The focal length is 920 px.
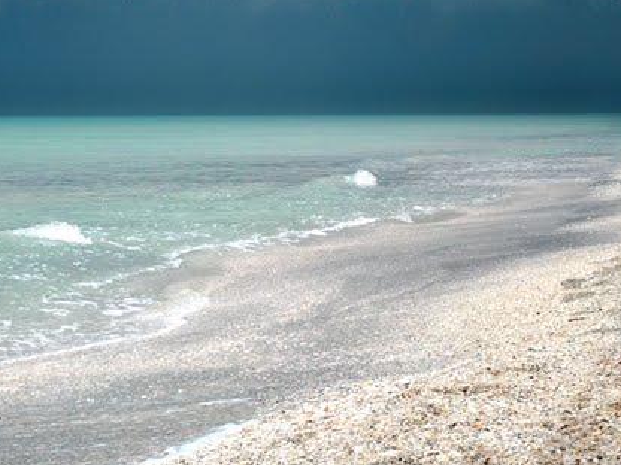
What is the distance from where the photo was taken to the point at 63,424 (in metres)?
8.07

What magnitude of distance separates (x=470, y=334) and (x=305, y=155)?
51170 mm

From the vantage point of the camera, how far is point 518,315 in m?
10.3

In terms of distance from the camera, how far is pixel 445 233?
19.4 metres

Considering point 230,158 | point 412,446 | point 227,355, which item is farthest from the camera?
point 230,158

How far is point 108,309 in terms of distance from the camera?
13.3 m

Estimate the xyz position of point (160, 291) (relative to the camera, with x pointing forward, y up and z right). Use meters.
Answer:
(14.51, -0.88, -2.26)

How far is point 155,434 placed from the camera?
7.55 m

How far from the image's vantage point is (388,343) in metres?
9.92

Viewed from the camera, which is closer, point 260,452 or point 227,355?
point 260,452

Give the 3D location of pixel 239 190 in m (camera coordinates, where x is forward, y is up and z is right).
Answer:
(33.95, 1.57, -2.53)

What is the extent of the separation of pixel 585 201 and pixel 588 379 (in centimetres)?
1763

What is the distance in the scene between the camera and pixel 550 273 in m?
12.8

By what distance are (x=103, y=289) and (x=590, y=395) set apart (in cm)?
973

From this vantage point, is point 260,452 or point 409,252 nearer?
point 260,452

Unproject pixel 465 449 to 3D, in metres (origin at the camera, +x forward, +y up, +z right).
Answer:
(5.82, -1.35, 0.97)

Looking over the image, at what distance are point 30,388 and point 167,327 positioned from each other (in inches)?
108

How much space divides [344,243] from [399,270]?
3.93m

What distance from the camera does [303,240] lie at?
64.0 feet

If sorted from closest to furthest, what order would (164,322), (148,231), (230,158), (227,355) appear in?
1. (227,355)
2. (164,322)
3. (148,231)
4. (230,158)

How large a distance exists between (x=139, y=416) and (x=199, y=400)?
0.58 m

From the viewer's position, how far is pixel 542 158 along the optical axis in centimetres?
5008

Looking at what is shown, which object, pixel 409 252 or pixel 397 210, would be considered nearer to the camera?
pixel 409 252
